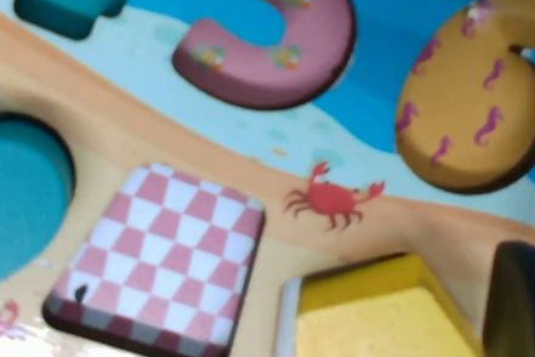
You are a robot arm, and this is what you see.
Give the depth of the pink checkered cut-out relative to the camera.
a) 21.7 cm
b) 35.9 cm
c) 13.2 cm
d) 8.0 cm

c

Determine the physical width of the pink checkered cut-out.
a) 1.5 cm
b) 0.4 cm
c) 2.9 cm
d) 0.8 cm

c

